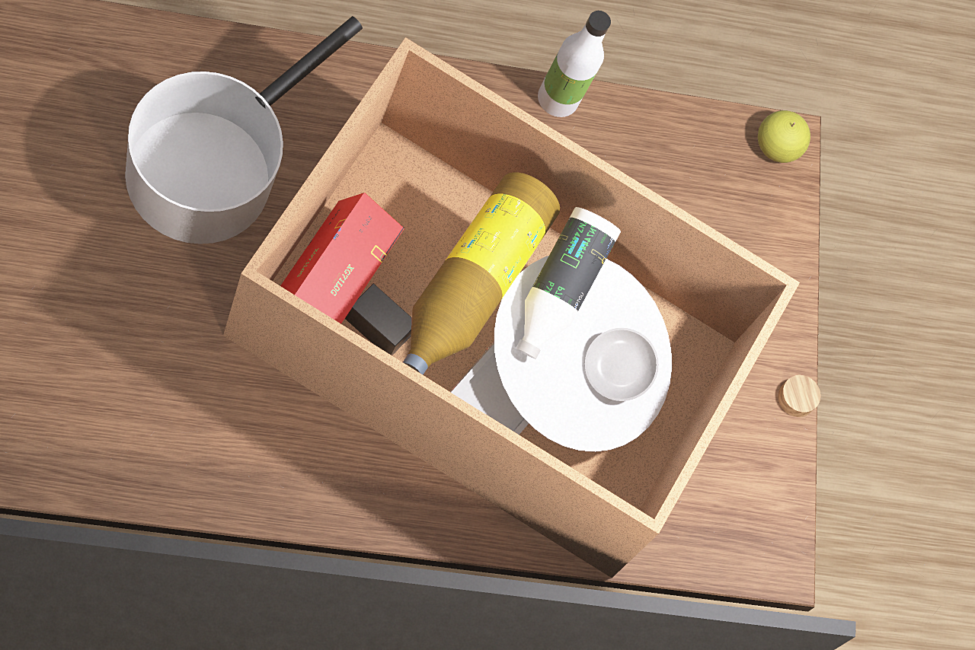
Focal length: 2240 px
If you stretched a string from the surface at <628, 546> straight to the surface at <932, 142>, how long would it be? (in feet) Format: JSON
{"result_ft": 5.1}
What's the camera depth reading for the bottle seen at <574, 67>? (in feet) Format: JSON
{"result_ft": 9.9}
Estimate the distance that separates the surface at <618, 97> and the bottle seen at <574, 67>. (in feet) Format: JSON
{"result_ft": 0.6}
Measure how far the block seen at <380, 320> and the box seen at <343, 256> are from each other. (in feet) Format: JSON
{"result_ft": 0.3}
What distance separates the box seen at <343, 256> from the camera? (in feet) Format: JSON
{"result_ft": 9.6}
